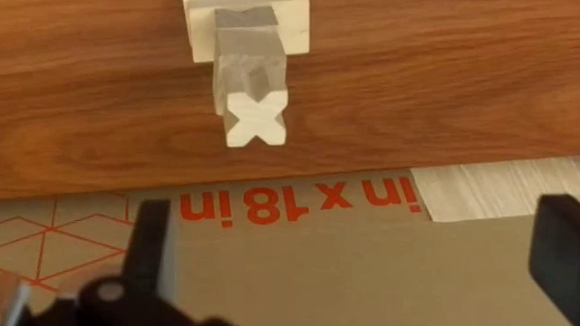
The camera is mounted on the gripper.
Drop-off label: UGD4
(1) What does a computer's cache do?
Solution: It keeps recently or often used data close at hand so it can be reached faster.
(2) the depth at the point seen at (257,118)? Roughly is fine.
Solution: Roughly 263 millimeters from the viewpoint.
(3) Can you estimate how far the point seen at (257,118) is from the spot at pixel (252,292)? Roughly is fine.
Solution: It comes to 151 millimeters.
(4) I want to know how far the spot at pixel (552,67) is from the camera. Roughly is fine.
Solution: Roughly 414 millimeters from the viewpoint.
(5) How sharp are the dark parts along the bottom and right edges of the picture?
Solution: They look blurry and out of focus.
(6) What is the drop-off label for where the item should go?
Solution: UGD4
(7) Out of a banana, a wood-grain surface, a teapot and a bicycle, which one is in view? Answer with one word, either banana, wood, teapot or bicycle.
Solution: Wood
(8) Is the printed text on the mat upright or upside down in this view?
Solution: Upside down
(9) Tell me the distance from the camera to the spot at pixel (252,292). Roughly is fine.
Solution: It's about 382 millimeters away.
